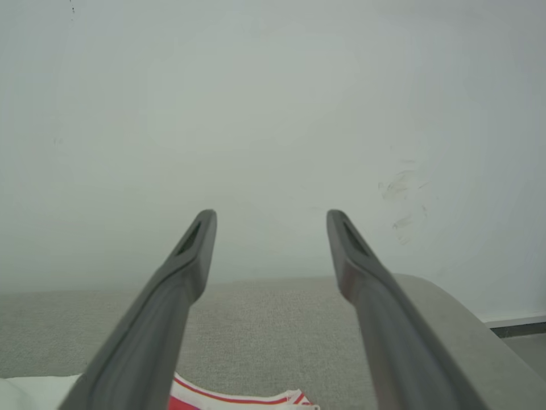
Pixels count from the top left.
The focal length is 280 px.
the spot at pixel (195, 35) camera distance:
51.5 cm
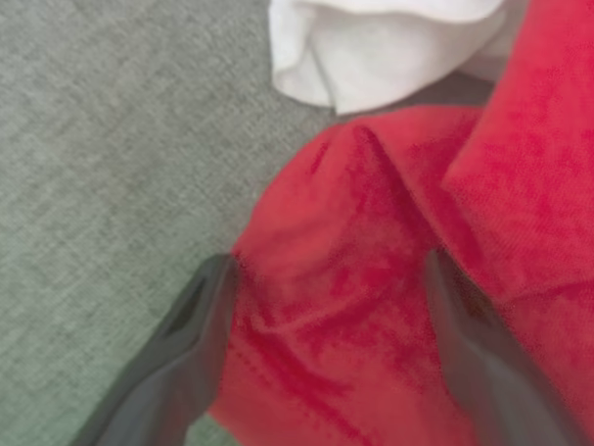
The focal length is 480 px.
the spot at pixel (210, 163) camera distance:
10.1 cm
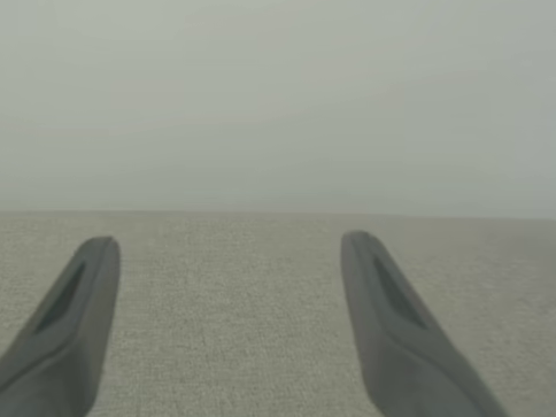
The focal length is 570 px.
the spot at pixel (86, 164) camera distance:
62.7 cm
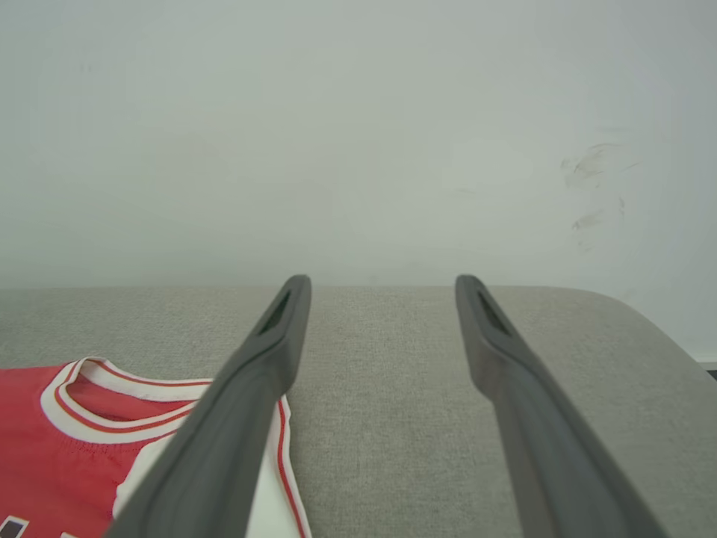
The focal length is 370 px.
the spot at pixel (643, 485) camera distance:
21.5 cm
